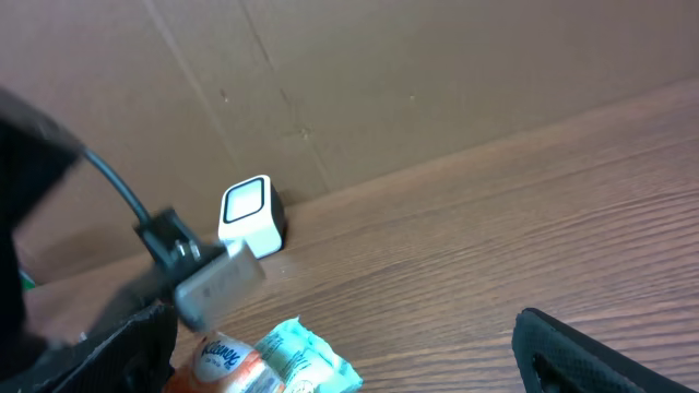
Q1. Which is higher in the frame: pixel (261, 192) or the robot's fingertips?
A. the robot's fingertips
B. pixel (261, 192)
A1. B

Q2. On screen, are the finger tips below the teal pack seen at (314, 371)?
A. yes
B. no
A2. B

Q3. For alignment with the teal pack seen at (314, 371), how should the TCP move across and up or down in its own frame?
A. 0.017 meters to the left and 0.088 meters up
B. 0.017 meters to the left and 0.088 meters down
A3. B

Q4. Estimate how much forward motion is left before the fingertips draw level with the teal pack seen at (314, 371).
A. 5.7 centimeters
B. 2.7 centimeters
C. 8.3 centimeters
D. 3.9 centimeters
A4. A

